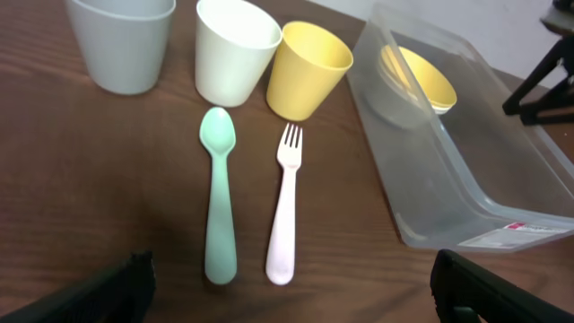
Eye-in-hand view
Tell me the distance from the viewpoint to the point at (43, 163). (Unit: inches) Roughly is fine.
8 inches
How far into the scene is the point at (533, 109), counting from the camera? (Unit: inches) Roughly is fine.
12 inches
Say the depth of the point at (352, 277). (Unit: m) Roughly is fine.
0.24 metres
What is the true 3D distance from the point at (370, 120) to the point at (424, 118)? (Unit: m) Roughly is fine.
0.10 metres
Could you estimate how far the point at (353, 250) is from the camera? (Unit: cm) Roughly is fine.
26 centimetres
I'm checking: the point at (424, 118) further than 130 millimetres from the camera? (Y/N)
Y
